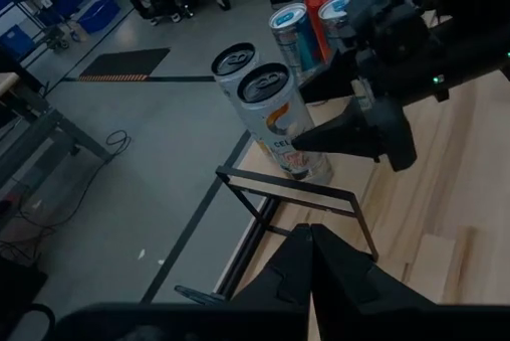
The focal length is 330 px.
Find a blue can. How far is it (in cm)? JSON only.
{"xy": [290, 24], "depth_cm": 39.8}
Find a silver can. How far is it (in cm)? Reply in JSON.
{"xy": [274, 106], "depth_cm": 31.7}
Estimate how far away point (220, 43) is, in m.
2.984
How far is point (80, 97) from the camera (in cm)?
352.5
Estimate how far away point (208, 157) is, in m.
2.099
